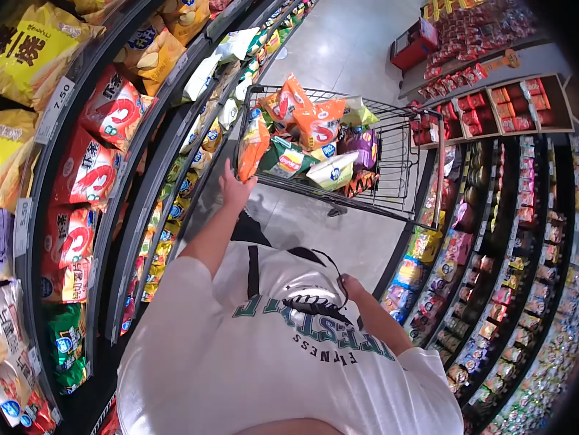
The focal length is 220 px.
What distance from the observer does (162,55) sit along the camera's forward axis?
31.3cm

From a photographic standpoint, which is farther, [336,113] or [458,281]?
[458,281]

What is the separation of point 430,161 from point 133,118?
2073 millimetres

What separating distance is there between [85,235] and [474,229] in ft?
5.98

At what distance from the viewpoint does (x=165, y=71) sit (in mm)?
357

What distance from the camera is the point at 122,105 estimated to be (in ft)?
1.00

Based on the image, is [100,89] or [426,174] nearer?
[100,89]

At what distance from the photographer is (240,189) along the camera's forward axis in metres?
0.59

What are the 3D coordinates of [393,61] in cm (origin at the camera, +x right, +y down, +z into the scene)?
(103.7, -148.9, 157.1)

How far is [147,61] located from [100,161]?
220mm

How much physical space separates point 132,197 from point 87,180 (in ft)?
1.29

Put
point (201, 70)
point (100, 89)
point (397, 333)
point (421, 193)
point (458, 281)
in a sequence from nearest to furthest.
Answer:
1. point (100, 89)
2. point (397, 333)
3. point (201, 70)
4. point (458, 281)
5. point (421, 193)

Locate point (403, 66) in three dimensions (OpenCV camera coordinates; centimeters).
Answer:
(111.4, -142.6, 153.7)

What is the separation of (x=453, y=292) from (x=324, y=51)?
6.503ft

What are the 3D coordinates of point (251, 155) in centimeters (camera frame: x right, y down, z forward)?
(-10.3, -17.4, 60.0)

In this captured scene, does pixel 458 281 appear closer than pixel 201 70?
No

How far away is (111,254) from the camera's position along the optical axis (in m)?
0.64

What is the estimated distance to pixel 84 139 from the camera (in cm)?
24.9

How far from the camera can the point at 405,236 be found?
5.132 ft

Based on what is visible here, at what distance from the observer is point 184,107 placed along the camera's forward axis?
638 mm

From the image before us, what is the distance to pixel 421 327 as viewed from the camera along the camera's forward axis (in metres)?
1.17

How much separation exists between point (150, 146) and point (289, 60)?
4.344 feet

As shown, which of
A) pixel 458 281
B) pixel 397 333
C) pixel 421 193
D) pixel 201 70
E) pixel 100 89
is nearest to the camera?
pixel 100 89
